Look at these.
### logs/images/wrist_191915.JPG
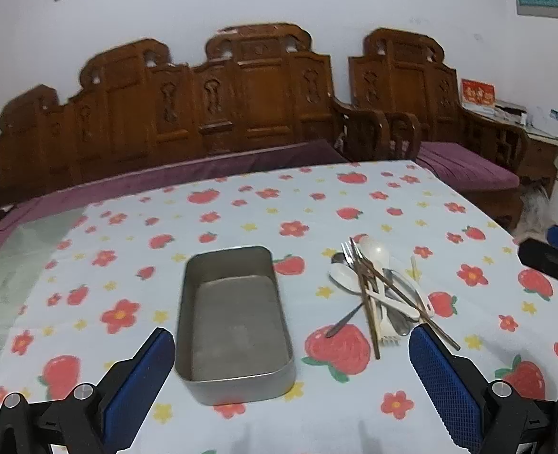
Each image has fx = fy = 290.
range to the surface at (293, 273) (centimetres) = 45
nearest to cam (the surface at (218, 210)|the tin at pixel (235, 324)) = tin at pixel (235, 324)
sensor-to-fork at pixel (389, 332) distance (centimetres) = 33
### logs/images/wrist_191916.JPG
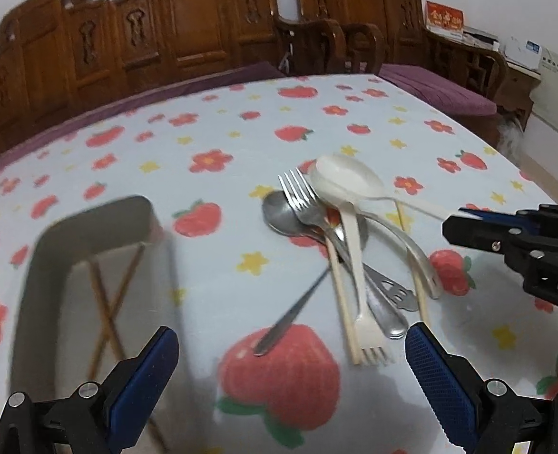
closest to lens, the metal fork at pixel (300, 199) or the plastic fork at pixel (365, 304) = plastic fork
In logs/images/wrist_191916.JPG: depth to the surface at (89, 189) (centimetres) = 34
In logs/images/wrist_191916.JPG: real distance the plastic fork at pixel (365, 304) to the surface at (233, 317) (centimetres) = 10
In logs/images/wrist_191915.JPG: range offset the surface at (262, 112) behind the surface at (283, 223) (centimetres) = 78
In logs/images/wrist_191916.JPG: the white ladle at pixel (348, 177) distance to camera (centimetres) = 23
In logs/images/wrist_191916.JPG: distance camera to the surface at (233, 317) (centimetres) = 20
